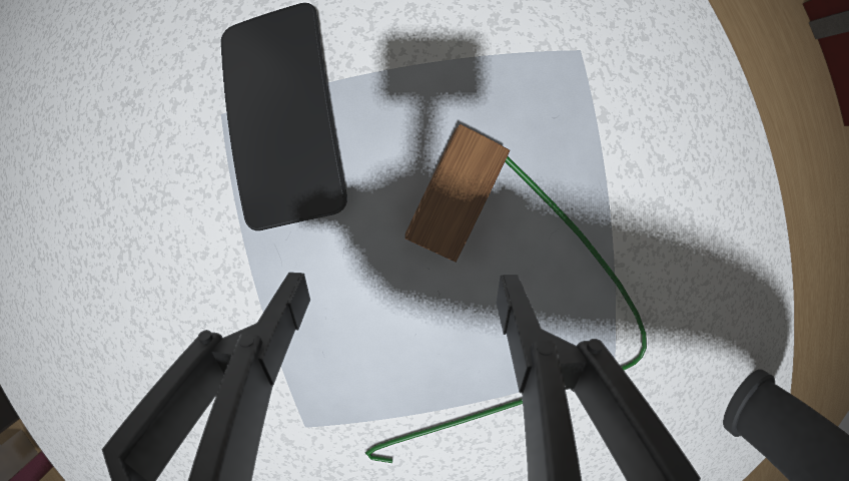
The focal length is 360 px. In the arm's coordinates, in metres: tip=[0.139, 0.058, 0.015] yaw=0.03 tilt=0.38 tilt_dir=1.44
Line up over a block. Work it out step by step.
Block: at (457, 192)
Where the gripper would land: (403, 240)
Offset right in the picture ≈ 0.032 m
Offset up in the picture ≈ 0.032 m
Picture right, in the arm's axes = (cos(yaw), sin(yaw)) = (cos(0.03), sin(0.03)) = (1.000, 0.030)
Picture up, in the arm's axes = (-sin(yaw), cos(yaw)) = (-0.030, 1.000)
Move = offset right × picture right + offset up × picture up = 0.032 × (1.000, 0.030) + 0.032 × (-0.030, 1.000) = (0.031, 0.033) m
New position = tip + move = (0.139, 0.058) + (0.031, 0.033) = (0.170, 0.091) m
Length of the move = √(0.031² + 0.033²) = 0.045 m
Lined up to begin with (within 0.02 m)? 0.045 ≥ 0.02, so no
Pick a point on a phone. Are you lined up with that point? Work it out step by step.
Phone: at (281, 119)
Where the gripper would land: (403, 240)
Offset right in the picture ≈ -0.080 m
Offset up in the picture ≈ 0.080 m
Picture right, in the arm's axes = (cos(yaw), sin(yaw)) = (cos(0.03), sin(0.03)) = (1.000, 0.030)
Picture up, in the arm's axes = (-sin(yaw), cos(yaw)) = (-0.030, 1.000)
Move = offset right × picture right + offset up × picture up = -0.080 × (1.000, 0.030) + 0.080 × (-0.030, 1.000) = (-0.082, 0.078) m
New position = tip + move = (0.139, 0.058) + (-0.082, 0.078) = (0.057, 0.136) m
Length of the move = √((-0.082)² + 0.078²) = 0.113 m
Lined up (within 0.02 m)? 0.113 ≥ 0.02, so no
